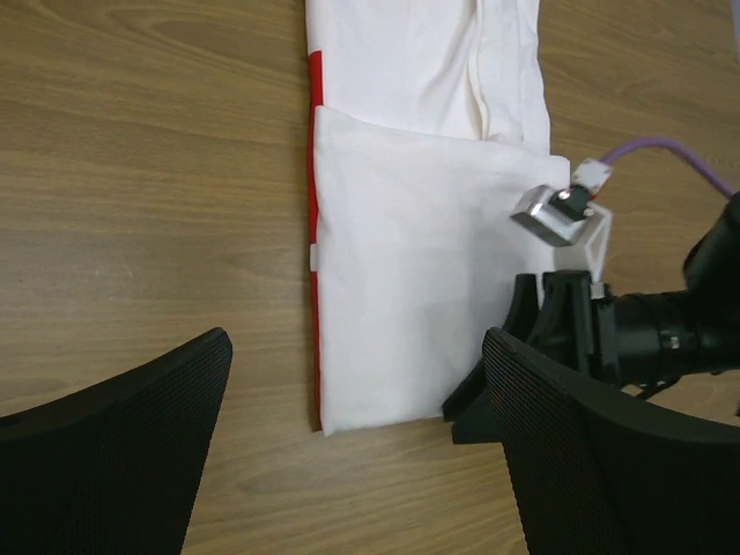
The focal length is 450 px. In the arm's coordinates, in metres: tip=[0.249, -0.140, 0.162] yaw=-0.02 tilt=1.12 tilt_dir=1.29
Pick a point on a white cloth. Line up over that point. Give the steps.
White cloth: pixel (420, 249)
Where the gripper would land: (247, 352)
Offset right in the image: about 0.118 m
Offset up in the image: about 0.076 m
Image right, in the arm's axes = (cos(yaw), sin(yaw)) = (cos(-0.02), sin(-0.02)) = (1.000, -0.020)
Image up, in the arm's axes = (-sin(yaw), cos(yaw)) = (0.020, 1.000)
Move = offset right * image right + offset up * image up = 0.118 * (1.000, -0.020) + 0.076 * (0.020, 1.000) = (0.120, 0.074) m
Goal = tip + move = (0.249, -0.140) + (0.120, 0.074) = (0.369, -0.066) m
Distance to move = sqrt(0.120^2 + 0.074^2) = 0.141 m
Lined up before moving (within 0.02 m)? 0.141 >= 0.02, so no
